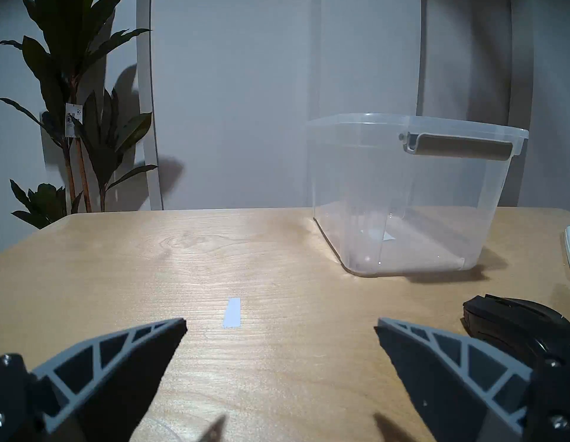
The surface at (468, 166) or the surface at (280, 108), which one's closer?
Answer:
the surface at (468, 166)
Tell me which of the surface at (130, 260) and the surface at (490, 172) sits nearer to the lens.
Answer:
the surface at (490, 172)
Need depth of the surface at (462, 163) from the camera. Answer in centimeters.
Answer:
26.4 centimeters
Range to the surface at (393, 120) (centimeters)?
Answer:
24.0 centimeters
How far off is the surface at (274, 223) from whoever took this picture (centimeters)?
Answer:
48.5 centimeters
